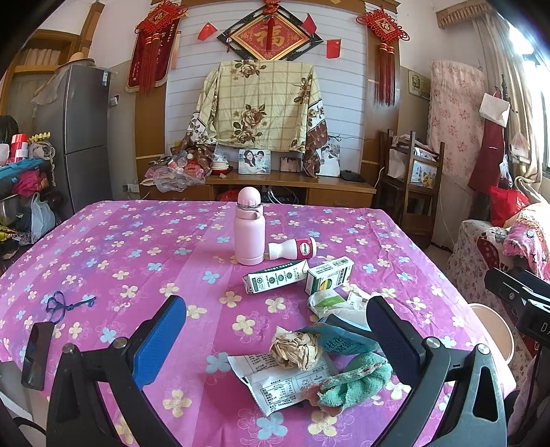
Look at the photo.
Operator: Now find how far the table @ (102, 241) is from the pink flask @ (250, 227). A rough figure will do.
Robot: 50 centimeters
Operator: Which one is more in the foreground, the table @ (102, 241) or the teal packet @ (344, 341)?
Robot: The teal packet
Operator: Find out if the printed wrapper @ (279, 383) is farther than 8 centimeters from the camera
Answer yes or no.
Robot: Yes
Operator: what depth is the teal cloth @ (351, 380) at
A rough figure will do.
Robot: 18 centimeters
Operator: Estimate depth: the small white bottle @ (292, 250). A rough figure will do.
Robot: 47 centimeters
